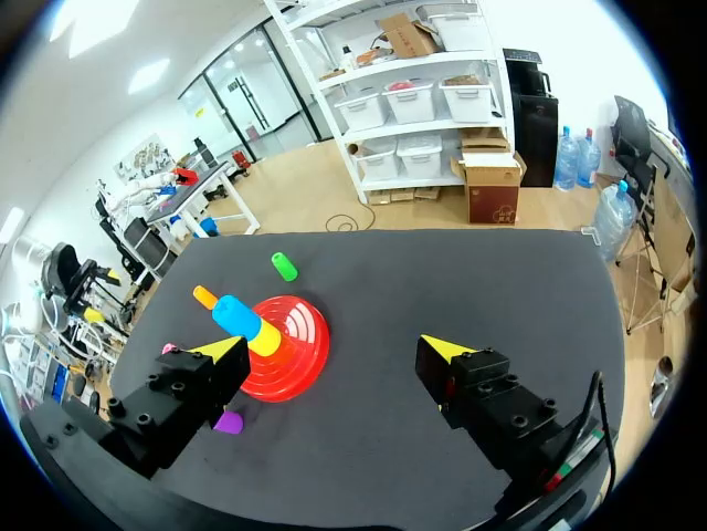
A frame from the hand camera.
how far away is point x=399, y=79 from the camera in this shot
132.7 centimeters.
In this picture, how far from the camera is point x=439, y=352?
8.5 centimeters.
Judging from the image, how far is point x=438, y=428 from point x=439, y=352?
18.5 centimeters.
